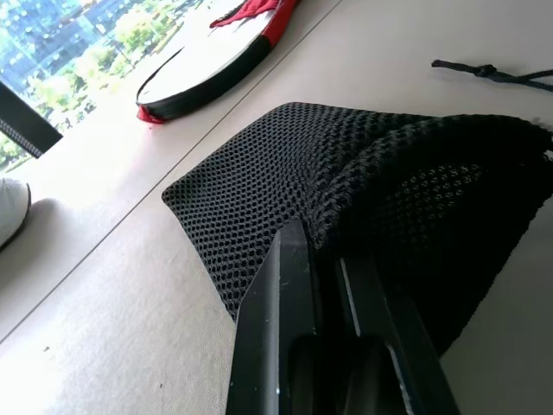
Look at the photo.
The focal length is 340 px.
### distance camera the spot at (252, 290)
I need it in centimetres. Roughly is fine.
Roughly 7 centimetres from the viewpoint.

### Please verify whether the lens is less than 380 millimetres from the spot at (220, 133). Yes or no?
yes

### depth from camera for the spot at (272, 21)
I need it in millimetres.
336 millimetres from the camera.

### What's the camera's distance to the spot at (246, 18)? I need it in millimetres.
That's 395 millimetres.

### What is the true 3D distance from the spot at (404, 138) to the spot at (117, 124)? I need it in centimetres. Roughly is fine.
roughly 45 centimetres

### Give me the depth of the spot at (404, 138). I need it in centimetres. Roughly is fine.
Close to 8 centimetres.

